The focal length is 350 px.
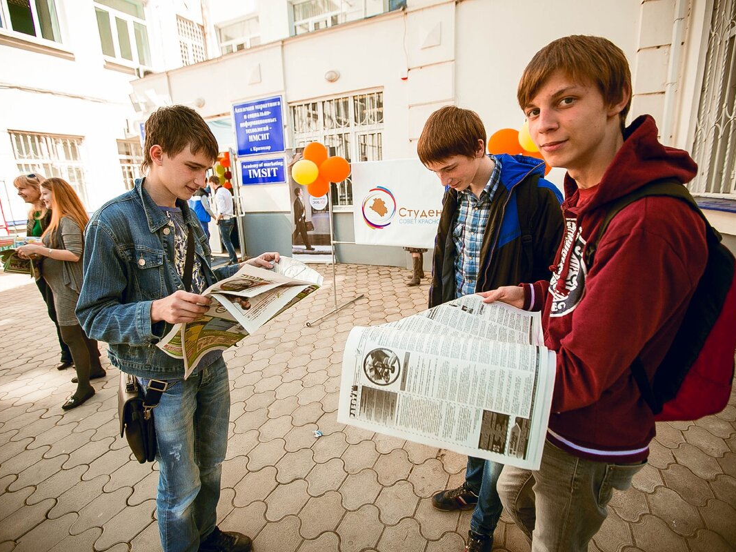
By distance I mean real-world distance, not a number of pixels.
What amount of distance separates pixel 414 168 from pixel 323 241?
3125mm

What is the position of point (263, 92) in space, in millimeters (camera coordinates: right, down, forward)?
(-2038, -3585, 6812)

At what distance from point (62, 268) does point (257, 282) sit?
8.48 feet

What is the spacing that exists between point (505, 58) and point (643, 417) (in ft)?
18.5

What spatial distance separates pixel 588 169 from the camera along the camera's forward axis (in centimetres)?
83

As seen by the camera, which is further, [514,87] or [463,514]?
[514,87]

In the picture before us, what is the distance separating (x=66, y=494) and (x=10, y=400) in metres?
1.66

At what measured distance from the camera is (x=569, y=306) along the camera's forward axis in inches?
32.1

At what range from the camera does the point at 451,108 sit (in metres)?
1.43

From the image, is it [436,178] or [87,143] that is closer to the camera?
[436,178]

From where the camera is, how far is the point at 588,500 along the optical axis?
857 millimetres

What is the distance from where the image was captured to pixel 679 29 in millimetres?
4031

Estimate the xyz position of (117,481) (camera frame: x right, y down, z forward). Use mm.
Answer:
(-1461, 1200, 2022)

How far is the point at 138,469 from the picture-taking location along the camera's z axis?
6.96ft

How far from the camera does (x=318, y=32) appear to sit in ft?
20.0

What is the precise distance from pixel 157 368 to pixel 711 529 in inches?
95.1

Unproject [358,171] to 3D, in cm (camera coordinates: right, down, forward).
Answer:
(-12, -130, 437)

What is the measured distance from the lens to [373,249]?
264 inches

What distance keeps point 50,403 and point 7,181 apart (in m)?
8.21

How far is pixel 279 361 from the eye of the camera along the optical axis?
3.35 meters

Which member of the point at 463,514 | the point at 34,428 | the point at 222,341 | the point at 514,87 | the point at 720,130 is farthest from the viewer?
the point at 514,87

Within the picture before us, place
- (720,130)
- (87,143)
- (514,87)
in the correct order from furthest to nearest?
1. (87,143)
2. (514,87)
3. (720,130)
